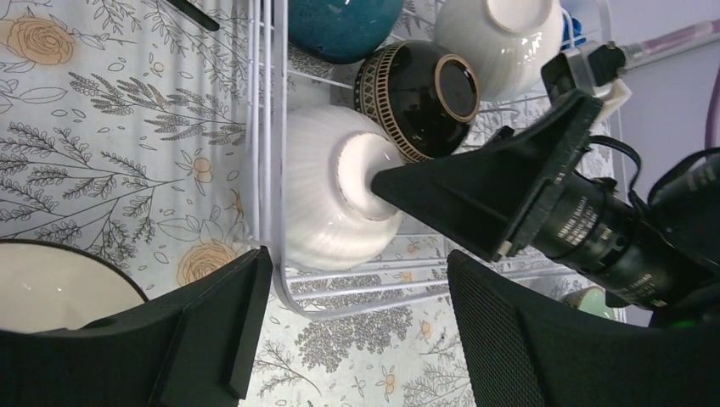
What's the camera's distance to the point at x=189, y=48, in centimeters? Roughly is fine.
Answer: 25 centimeters
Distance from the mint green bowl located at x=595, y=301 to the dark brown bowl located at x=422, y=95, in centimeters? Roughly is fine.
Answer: 38 centimeters
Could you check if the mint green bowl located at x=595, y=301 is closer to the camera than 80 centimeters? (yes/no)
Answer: yes
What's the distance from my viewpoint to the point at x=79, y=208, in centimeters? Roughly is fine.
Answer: 20 centimeters
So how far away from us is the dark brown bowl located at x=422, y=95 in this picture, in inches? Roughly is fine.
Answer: 11 inches
